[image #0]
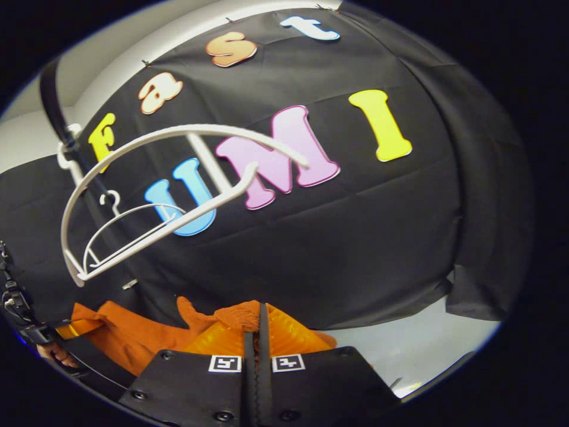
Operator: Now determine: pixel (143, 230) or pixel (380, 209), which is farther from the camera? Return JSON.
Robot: {"answer": "pixel (143, 230)"}
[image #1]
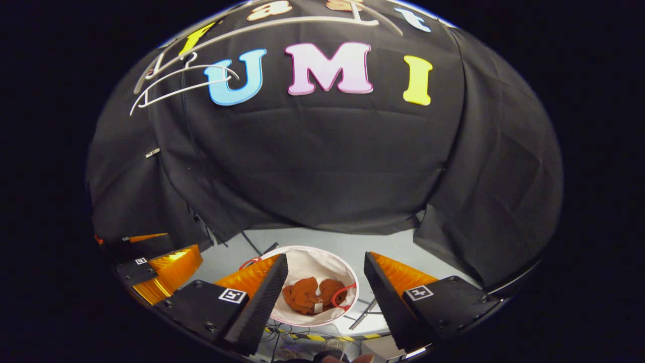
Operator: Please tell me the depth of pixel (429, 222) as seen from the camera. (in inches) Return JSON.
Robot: {"answer_in": 39.7}
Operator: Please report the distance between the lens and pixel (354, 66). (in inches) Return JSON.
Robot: {"answer_in": 18.4}
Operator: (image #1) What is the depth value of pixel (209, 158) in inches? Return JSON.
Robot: {"answer_in": 27.5}
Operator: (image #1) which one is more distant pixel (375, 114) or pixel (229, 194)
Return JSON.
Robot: {"answer": "pixel (229, 194)"}
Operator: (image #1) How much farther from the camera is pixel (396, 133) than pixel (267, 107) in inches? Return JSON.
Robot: {"answer_in": 3.6}
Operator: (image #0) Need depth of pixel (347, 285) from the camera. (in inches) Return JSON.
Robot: {"answer_in": 29.6}
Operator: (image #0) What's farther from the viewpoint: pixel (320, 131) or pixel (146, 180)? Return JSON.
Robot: {"answer": "pixel (146, 180)"}
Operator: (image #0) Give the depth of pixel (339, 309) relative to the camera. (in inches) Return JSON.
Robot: {"answer_in": 32.1}
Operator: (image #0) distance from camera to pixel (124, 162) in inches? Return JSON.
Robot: {"answer_in": 24.8}
